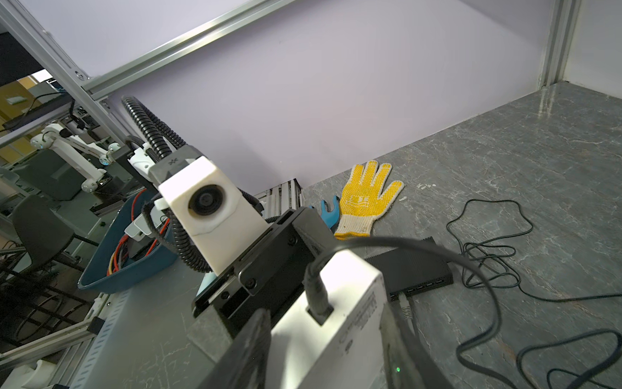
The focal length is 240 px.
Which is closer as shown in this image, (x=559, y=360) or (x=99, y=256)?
(x=559, y=360)

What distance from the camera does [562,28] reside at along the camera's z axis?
0.496m

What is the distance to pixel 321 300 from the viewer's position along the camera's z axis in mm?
96

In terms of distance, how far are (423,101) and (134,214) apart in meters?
0.955

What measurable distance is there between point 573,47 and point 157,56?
0.916 metres

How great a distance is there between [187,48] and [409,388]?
1.908 ft

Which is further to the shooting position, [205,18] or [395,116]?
[395,116]

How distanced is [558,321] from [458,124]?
446mm

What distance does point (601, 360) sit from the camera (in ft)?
0.781

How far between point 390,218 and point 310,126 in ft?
0.982

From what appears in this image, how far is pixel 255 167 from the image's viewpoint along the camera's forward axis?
674mm

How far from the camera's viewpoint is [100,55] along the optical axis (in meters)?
0.493

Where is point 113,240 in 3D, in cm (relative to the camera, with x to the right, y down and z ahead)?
(-58.1, 12.7, 75.1)

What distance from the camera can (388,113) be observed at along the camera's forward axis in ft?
1.998

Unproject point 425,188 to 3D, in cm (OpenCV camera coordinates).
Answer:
(24.3, -1.3, 48.9)

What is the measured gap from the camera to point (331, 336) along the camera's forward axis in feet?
0.309

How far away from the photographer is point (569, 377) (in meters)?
0.241

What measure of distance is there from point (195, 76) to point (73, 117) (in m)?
0.418

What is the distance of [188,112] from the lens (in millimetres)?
572

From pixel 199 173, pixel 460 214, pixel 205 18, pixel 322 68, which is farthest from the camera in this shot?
pixel 322 68

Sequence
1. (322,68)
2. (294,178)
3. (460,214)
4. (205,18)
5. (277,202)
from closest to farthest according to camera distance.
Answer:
(460,214), (205,18), (322,68), (277,202), (294,178)

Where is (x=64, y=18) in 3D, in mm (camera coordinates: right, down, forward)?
(-448, -301, 456)
